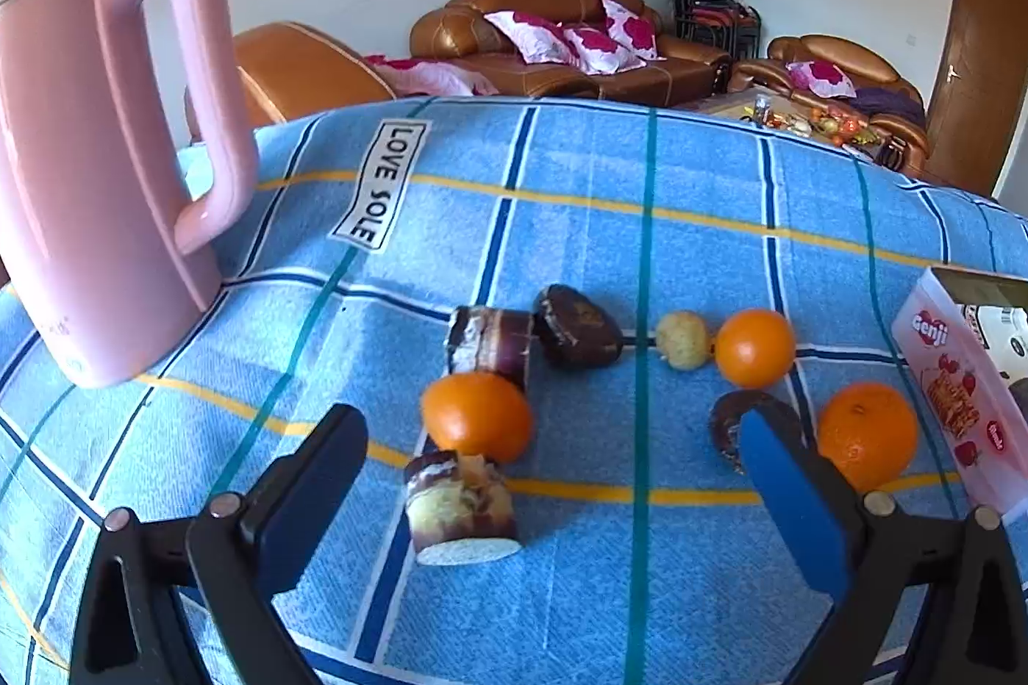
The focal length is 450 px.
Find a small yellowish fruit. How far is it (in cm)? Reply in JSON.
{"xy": [682, 341], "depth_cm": 18.2}
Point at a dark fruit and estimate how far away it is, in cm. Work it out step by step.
Location: (575, 326)
Edge pixels: (537, 296), (607, 366)
Span in pixels = sqrt((607 - 537)^2 + (366 - 296)^2) = 99 px
Physical span ≈ 4.1 cm
Depth = focal length * physical span / span in pixels = 450 * 4.1 / 99 = 18.6 cm
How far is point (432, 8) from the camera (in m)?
2.069
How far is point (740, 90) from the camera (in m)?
2.795
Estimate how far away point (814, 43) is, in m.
2.804
